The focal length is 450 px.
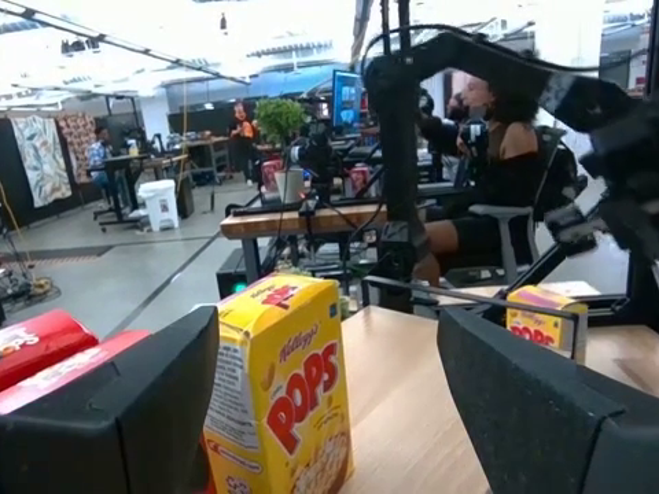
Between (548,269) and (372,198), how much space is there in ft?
4.012

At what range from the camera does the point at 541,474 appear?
0.073 metres

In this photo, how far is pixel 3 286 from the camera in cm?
336.7

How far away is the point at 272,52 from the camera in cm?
527.3

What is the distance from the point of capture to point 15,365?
6.75 inches

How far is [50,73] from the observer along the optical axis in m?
4.842

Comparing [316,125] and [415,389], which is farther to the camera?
[316,125]

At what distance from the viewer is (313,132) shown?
1846mm

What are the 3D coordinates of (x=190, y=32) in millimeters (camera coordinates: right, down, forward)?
(-1645, -2529, 5105)

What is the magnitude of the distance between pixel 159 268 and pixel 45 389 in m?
4.051

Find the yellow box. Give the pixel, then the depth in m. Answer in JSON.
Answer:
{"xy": [279, 400], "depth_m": 0.196}

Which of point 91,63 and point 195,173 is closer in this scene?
point 91,63

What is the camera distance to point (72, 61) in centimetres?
487.5

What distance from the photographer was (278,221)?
1.742 m

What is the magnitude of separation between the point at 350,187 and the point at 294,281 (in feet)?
5.824

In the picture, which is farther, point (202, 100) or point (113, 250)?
point (202, 100)

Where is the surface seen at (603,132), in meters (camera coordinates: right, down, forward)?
(0.266, -0.112, 0.455)

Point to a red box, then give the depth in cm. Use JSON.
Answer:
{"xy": [4, 362], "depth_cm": 17.0}

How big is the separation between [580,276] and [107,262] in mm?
4276
